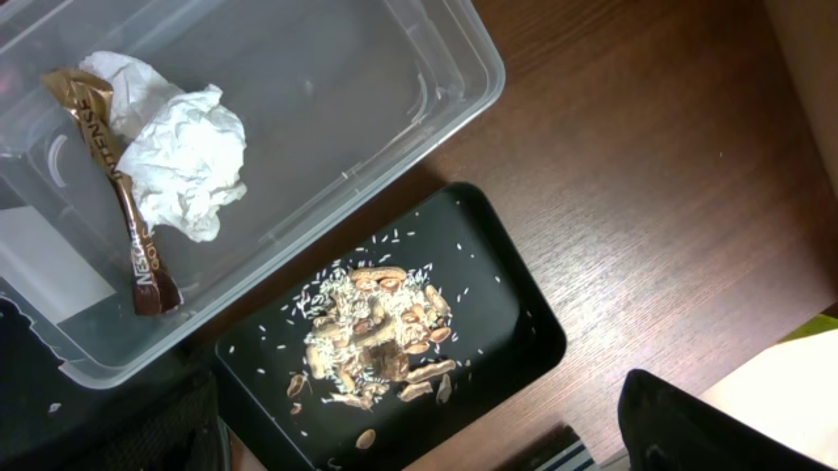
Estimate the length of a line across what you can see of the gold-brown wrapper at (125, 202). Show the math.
Real size: about 17.2 cm
Edges: (71, 69), (169, 311)
Size in the image = sqrt((169 - 71)^2 + (311 - 69)^2) = 261 px
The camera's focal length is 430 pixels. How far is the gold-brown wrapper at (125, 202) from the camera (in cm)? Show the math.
Depth = focal length * real size / size in the image = 430 * 17.2 / 261 = 28.3 cm
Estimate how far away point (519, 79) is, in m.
0.37
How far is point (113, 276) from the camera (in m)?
0.32
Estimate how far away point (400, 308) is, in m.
0.38
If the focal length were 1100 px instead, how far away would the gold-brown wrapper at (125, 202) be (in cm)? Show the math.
Depth = focal length * real size / size in the image = 1100 * 17.2 / 261 = 72.5 cm
